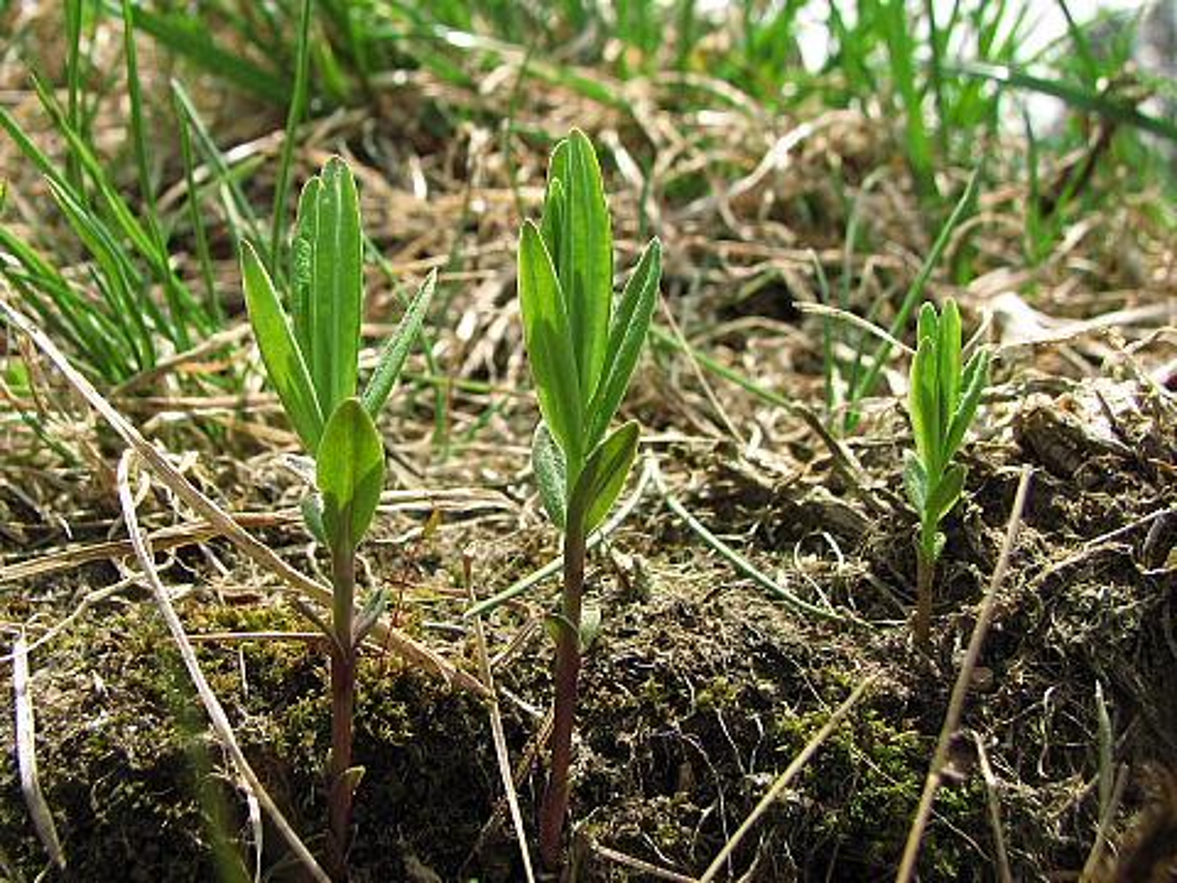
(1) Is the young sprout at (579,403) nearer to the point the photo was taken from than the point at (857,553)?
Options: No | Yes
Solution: Yes
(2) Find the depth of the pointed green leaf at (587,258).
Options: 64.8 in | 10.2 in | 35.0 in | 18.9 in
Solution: 10.2 in
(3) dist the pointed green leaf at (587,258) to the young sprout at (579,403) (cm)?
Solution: 1.9 cm
